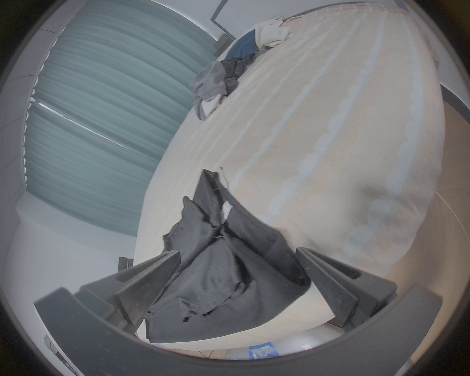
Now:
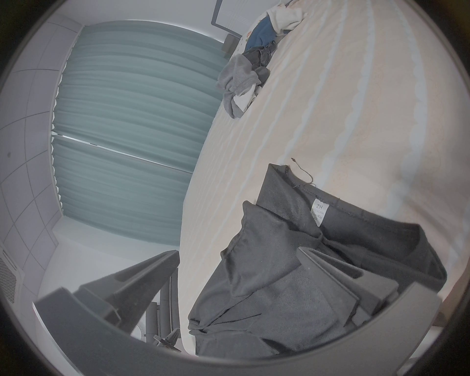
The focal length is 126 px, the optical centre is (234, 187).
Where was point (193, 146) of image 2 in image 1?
[164, 136]
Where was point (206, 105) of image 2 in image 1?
[184, 98]
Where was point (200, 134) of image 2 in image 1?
[173, 125]
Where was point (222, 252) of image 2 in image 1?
[163, 236]
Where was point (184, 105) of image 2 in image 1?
[163, 94]
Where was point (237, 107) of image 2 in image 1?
[202, 111]
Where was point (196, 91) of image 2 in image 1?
[178, 82]
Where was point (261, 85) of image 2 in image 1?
[227, 95]
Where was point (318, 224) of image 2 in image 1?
[223, 219]
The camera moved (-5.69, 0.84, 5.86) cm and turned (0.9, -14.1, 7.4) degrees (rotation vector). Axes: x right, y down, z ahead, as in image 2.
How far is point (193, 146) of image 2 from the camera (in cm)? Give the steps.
In image 1: (164, 136)
Lens distortion: too large to triangulate
Depth by eye ≈ 153.5 cm
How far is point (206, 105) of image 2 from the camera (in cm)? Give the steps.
In image 1: (184, 98)
Lens distortion: too large to triangulate
Depth by eye ≈ 134.1 cm
